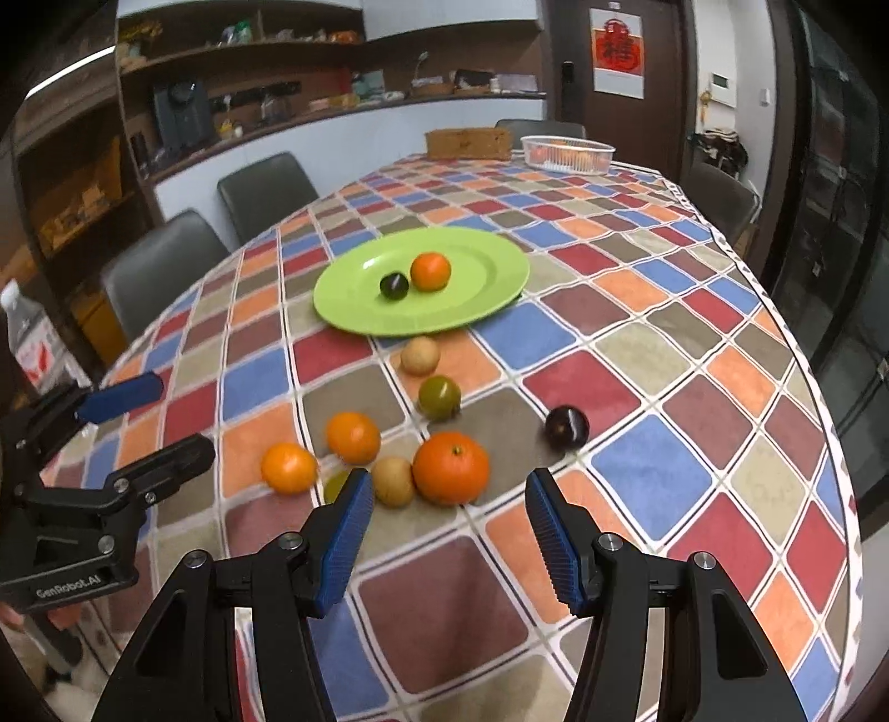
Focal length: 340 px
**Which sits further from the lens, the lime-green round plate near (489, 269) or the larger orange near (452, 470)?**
lime-green round plate

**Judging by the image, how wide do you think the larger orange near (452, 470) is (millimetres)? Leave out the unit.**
39

